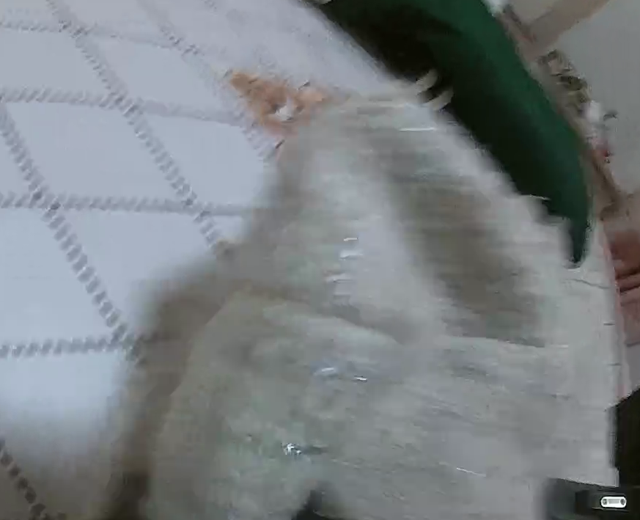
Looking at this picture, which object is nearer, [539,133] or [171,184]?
[171,184]

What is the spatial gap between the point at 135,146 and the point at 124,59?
0.06 meters

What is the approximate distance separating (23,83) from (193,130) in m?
0.08

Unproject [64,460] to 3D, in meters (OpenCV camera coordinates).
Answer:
(-0.072, 0.055, 0.103)

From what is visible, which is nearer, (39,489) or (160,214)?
(39,489)

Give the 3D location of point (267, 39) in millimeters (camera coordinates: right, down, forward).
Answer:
(-27, -151, 278)

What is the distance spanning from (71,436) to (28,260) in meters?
0.06

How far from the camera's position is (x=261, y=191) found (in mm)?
206

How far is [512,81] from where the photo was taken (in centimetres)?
38.9

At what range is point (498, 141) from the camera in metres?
0.38

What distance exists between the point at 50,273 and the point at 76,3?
16.8cm

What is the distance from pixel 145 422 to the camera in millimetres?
127

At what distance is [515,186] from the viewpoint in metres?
0.40

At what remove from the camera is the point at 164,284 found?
15.2cm

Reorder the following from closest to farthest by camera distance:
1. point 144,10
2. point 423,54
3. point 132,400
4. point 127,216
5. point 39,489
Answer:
point 39,489 → point 132,400 → point 127,216 → point 144,10 → point 423,54

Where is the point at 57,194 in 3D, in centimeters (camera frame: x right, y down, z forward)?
(-9.2, -2.8, 14.1)

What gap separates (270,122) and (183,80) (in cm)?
5.1

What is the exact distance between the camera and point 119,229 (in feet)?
0.49

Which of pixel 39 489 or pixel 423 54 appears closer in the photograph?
pixel 39 489

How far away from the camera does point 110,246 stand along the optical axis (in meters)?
0.14

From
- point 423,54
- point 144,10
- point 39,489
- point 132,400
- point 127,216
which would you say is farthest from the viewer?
point 423,54

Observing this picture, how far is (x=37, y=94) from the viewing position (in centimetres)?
15.3

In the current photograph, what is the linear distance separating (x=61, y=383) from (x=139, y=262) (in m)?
0.05
